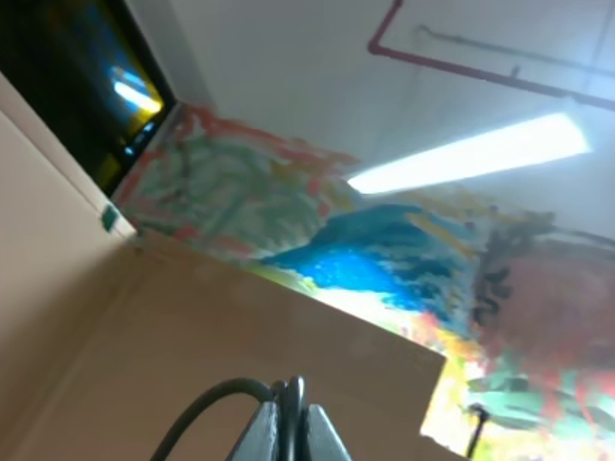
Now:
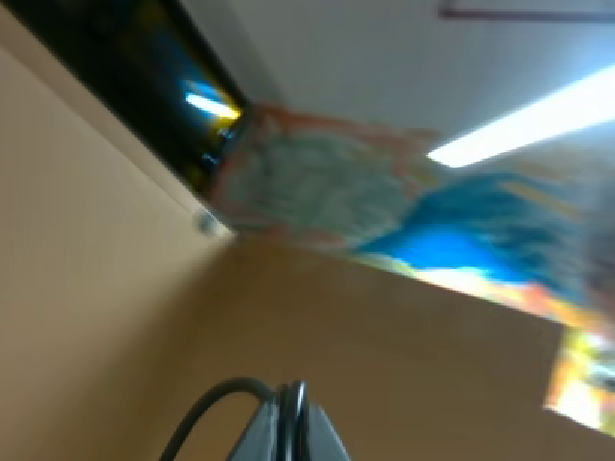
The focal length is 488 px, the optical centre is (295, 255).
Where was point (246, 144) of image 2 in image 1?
[167, 142]
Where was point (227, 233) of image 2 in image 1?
[131, 231]
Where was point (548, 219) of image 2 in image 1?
[444, 254]
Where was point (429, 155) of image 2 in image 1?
[345, 179]
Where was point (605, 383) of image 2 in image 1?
[472, 408]
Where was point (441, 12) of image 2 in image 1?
[371, 48]
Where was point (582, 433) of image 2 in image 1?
[445, 456]
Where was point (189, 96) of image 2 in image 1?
[114, 84]
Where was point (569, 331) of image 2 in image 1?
[450, 360]
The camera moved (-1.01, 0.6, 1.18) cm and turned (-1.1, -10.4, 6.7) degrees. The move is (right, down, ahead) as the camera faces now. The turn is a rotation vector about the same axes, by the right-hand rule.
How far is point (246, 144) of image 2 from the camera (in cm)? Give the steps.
Match in image 1: (167, 142)
Lens distortion: small
Corrected for the turn = (167, 142) rotated by (1.1, 10.4, -6.7) degrees = (245, 146)
Shift in y = 146 - 144 = 2 px, too small to triangulate
Estimated depth ≈ 371.8 cm
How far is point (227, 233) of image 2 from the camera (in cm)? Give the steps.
Match in image 1: (131, 231)
Lens distortion: small
Corrected for the turn = (131, 231) rotated by (1.1, 10.4, -6.7) degrees = (223, 236)
Shift in x = 223 - 227 = -4 px, too small to triangulate
Estimated depth ≈ 106.8 cm
